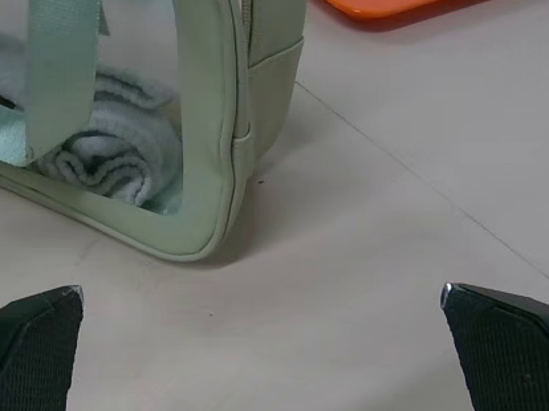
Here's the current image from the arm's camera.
(1) How far off is the rolled pale towel at [109, 155] from whoever took this picture? Reply in plain English.
Solution: It's 9 inches away.
(2) i need the depth for point [47, 231]
Reply in plain English.
Solution: Roughly 10 inches.
(3) From where this photo was taken, how far away is point [329, 29]? Reply in plain English.
Solution: Approximately 16 inches.
(4) does point [489, 378] sit closer to the lens than point [98, 116] does
(yes/no)
Solution: Yes
(5) Find the depth of point [468, 251]. Reply in plain English.
Solution: 11 inches from the camera.
(6) camera to point [353, 19] distance pls
Reply in plain English.
Solution: Roughly 17 inches from the viewpoint.
